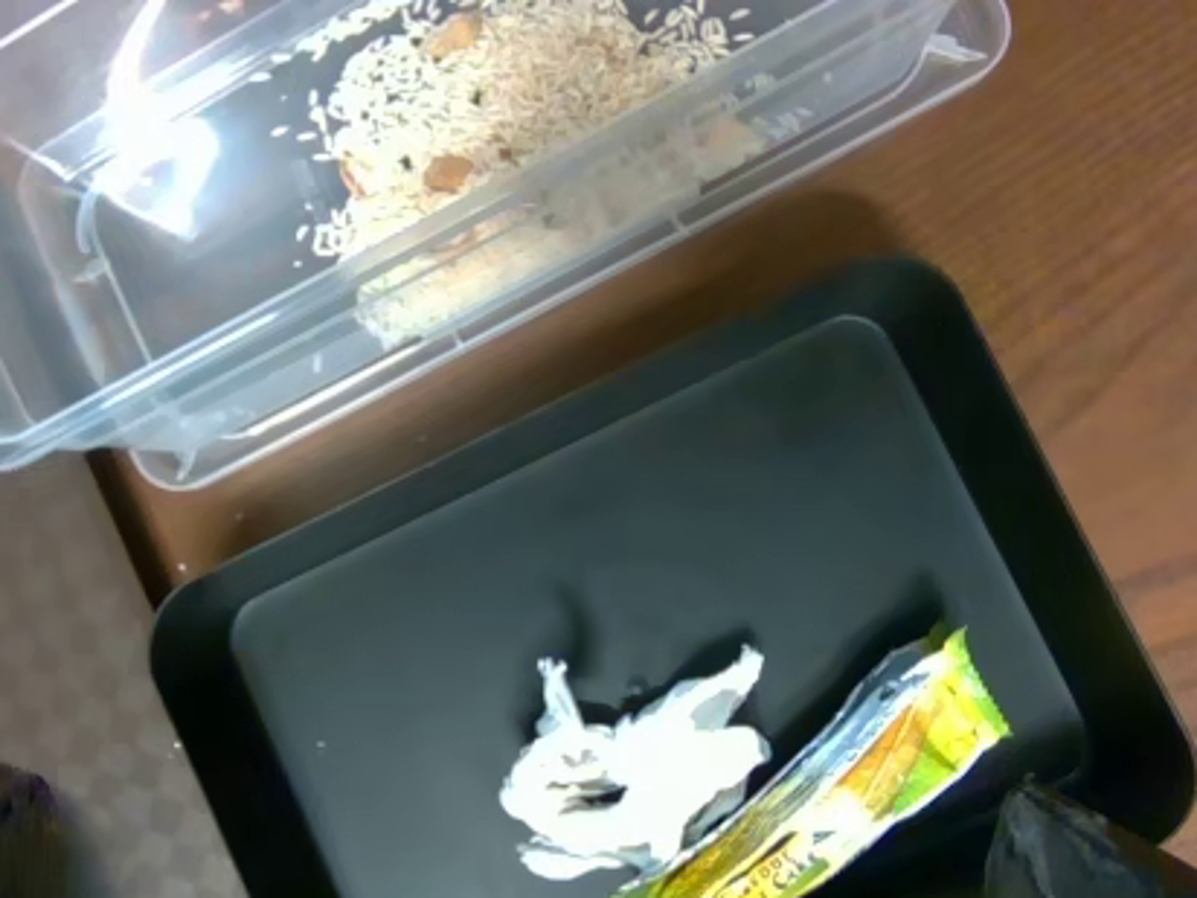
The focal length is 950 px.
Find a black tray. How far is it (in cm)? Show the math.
Location: (785, 492)
Edge pixels: (252, 892), (1073, 522)
Size in pixels = √((1073 - 252)² + (892 - 522)²) = 901 px
Real size ≈ 27.5 cm
Distance = focal length · real size / size in pixels = 950 · 27.5 / 901 = 29.0 cm
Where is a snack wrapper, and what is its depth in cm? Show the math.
Location: (919, 725)
Edge pixels: (787, 767), (862, 853)
Size in pixels = √((862 - 787)² + (853 - 767)²) = 114 px
Real size ≈ 3.3 cm
Distance = focal length · real size / size in pixels = 950 · 3.3 / 114 = 27.5 cm
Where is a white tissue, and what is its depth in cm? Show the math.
Location: (623, 789)
Edge pixels: (510, 773), (768, 754)
Size in pixels = √((768 - 510)² + (773 - 754)²) = 259 px
Real size ≈ 8.3 cm
Distance = focal length · real size / size in pixels = 950 · 8.3 / 259 = 30.4 cm
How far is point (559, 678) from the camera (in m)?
0.311
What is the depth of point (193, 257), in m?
0.335
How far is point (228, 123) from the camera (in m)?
0.332
